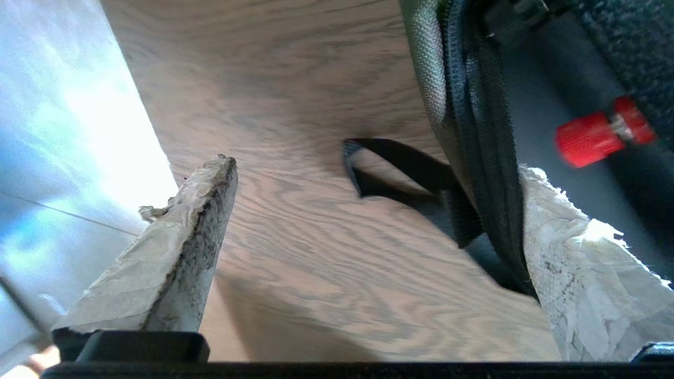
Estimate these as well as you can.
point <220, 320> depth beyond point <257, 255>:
164 mm
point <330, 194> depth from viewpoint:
346 mm
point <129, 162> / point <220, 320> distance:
323 mm
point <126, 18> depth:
373 mm
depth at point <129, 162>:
518 mm
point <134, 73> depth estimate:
410 mm
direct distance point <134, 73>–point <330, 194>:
287 mm
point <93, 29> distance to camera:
407 mm
